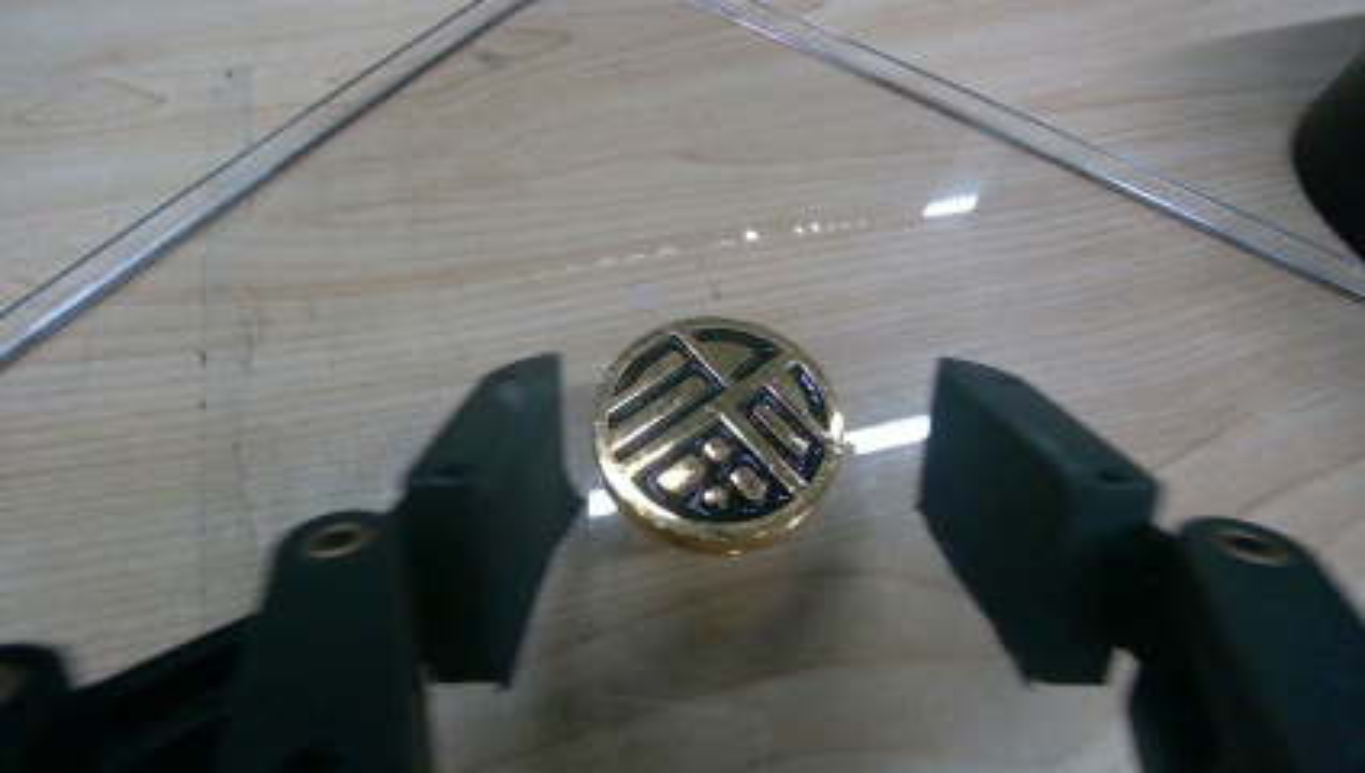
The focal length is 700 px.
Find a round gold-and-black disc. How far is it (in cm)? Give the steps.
Location: (719, 420)
Edge pixels: (607, 380), (823, 488)
Size in the image = √((823 - 607)² + (488 - 380)²) = 241 px
True size ≈ 3.1 cm
Distance = focal length × true size / size in the image = 700 × 3.1 / 241 = 9.0 cm
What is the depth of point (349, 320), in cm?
13.7
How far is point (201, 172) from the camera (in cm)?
15.6
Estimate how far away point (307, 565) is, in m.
0.06
